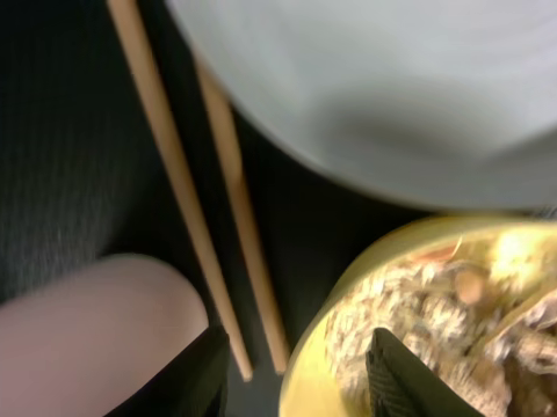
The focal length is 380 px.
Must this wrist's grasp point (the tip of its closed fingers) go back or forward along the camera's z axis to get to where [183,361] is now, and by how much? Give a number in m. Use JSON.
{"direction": "back", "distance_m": 0.022}

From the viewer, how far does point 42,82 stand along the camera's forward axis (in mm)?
138

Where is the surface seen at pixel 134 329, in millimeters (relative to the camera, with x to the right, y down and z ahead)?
(-40, 34, 106)

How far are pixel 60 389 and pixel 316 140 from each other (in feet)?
0.29

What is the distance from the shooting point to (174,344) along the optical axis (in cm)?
11.5

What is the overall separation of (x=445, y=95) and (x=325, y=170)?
4.6 centimetres

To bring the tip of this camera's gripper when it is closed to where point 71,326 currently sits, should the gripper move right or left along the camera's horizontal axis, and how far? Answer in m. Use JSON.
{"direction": "left", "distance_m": 0.056}

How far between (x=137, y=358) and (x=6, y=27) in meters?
0.12

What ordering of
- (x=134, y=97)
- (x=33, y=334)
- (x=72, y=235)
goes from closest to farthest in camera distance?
1. (x=33, y=334)
2. (x=134, y=97)
3. (x=72, y=235)

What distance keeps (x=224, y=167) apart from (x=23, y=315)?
0.07 metres

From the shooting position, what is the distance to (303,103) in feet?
0.38

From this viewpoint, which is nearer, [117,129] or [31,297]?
[31,297]

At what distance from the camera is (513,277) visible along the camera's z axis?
0.12 m

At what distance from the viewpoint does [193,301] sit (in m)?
0.14

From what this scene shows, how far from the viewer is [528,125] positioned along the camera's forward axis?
0.11m

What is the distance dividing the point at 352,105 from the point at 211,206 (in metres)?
0.06

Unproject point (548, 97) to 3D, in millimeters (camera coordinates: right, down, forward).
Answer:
(83, -34, 111)

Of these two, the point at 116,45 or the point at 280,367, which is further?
the point at 280,367

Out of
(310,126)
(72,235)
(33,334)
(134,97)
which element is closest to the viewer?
(33,334)

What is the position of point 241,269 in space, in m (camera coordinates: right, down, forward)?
(-0.014, 0.023, 0.144)

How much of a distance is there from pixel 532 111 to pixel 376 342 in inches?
3.45

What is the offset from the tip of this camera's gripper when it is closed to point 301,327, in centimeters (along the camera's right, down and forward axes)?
(0.5, 1.3, 5.4)

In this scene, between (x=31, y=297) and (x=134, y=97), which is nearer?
(x=31, y=297)

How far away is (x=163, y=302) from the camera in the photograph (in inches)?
4.90

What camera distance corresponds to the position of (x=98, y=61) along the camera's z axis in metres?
0.13

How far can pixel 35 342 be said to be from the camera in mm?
87

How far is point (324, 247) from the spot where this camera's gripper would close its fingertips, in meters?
0.05
